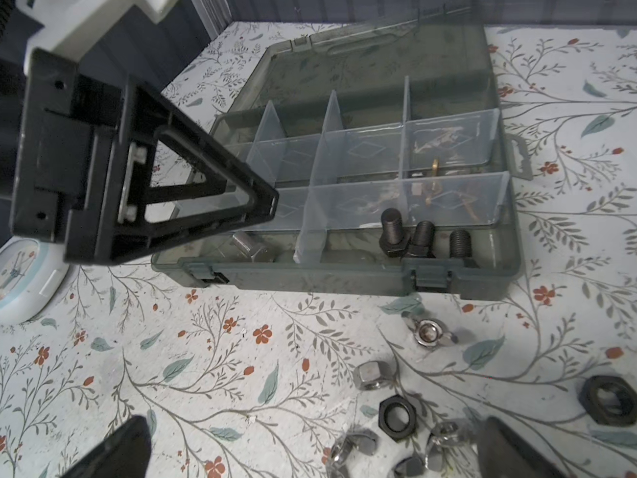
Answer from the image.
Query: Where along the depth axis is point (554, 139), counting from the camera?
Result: 11.8 in
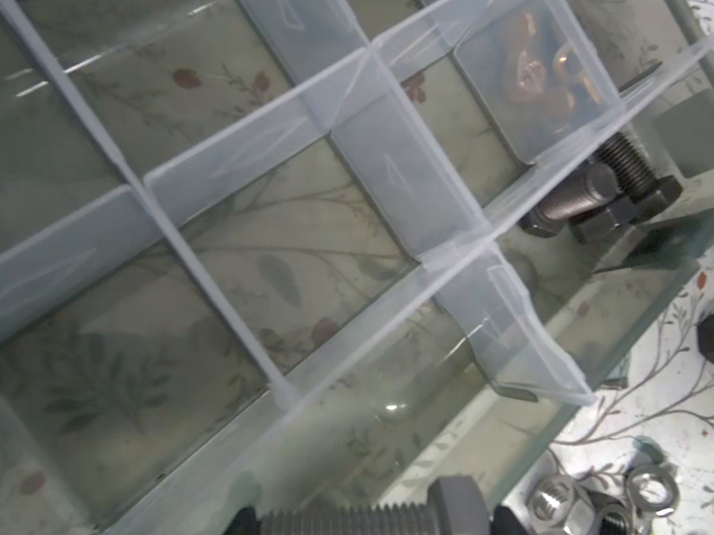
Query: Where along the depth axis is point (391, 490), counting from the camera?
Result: 6.6 in
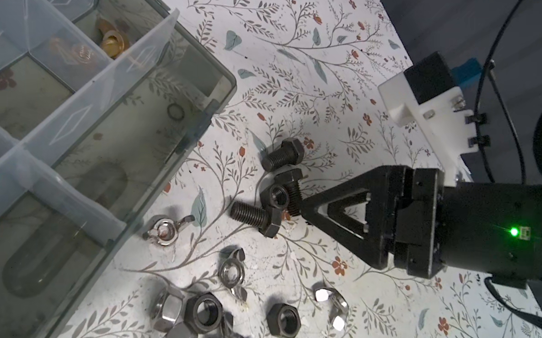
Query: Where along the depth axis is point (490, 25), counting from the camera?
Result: 21.3 in
